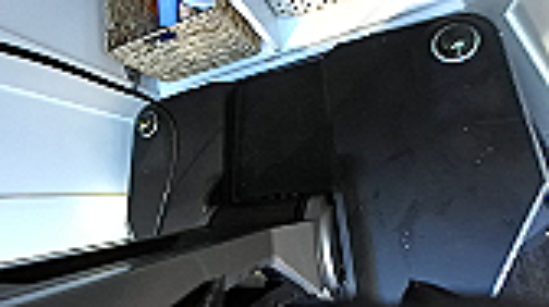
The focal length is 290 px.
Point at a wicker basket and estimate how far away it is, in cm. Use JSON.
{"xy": [214, 40], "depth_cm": 64.2}
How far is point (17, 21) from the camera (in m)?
0.538
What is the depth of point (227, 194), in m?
0.490
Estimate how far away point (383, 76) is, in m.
0.418
